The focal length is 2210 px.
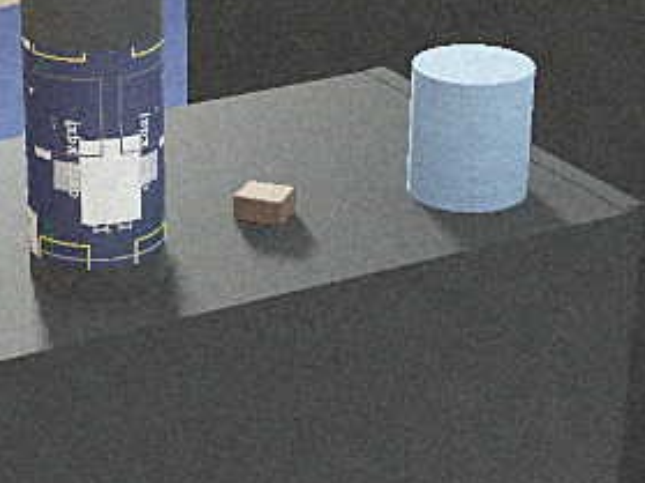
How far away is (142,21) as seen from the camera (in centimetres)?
86.2

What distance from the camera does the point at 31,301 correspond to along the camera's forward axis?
0.898m

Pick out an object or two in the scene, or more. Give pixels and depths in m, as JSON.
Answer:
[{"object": "block", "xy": [264, 204], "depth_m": 0.972}, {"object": "bottle", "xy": [93, 88], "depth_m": 0.862}, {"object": "cylinder", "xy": [470, 128], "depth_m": 0.977}]

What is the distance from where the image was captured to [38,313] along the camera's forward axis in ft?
2.913

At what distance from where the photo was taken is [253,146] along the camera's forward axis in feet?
3.488

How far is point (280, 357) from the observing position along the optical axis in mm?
921

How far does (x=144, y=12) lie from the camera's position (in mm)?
861
